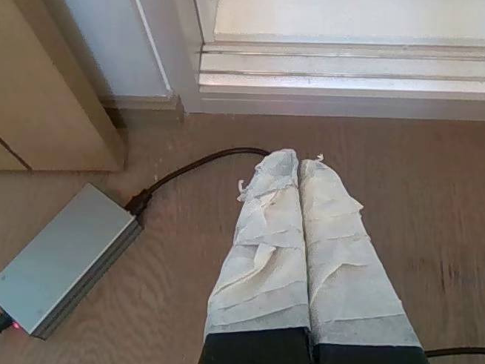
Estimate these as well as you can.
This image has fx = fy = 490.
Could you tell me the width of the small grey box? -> 11.0 centimetres
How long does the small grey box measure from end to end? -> 20.7 centimetres
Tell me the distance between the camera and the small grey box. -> 68.4 centimetres
